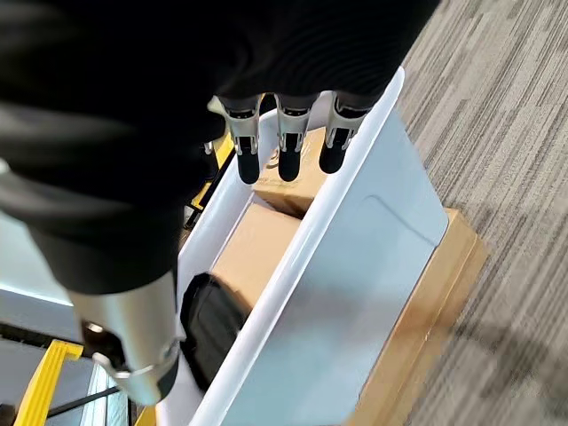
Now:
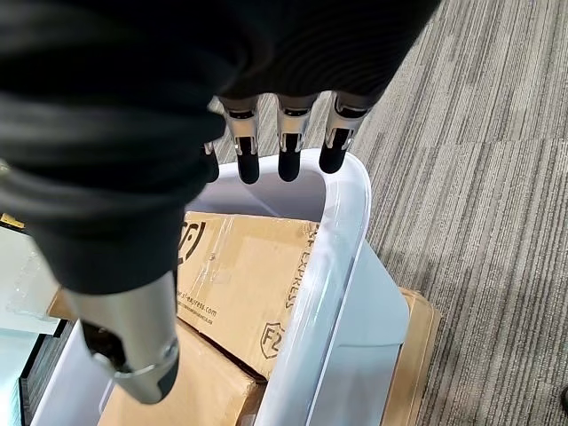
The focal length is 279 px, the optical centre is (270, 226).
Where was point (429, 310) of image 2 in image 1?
[471, 233]
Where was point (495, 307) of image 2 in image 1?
[543, 246]
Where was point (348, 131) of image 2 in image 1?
on the gripper
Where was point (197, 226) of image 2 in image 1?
hidden
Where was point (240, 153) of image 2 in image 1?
on the gripper
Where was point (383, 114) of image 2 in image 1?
[469, 82]
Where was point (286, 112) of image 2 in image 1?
on the gripper
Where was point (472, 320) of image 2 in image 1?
[518, 257]
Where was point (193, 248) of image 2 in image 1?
hidden
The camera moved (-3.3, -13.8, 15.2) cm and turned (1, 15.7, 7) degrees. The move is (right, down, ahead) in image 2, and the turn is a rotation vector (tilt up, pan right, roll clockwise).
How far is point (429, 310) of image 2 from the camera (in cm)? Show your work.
In image 1: (471, 233)
Lens distortion: small
Corrected for the turn = (471, 233) rotated by (-1, -15.7, -7) degrees = (372, 220)
Parallax in y = 220 - 310 = -90 px
Pixels from centre = 220 - 226 = -6 px
Depth = (focal length · move down - pixels from centre · move ahead) / parallax = (279 · (-13.8) - (-6) · 15.2) / (-90) = (-3850.2 - (-91.2)) / (-90) = -3759 / (-90) = 41.8 cm
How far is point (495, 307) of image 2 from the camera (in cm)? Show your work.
In image 1: (543, 246)
Lens distortion: small
Corrected for the turn = (543, 246) rotated by (-1, -15.7, -7) degrees = (423, 224)
Parallax in y = 224 - 307 = -83 px
Pixels from centre = 224 - 226 = -2 px
Depth = (focal length · move down - pixels from centre · move ahead) / parallax = (279 · (-13.8) - (-2) · 15.2) / (-83) = (-3850.2 - (-30.4)) / (-83) = -3819.8 / (-83) = 46.0 cm
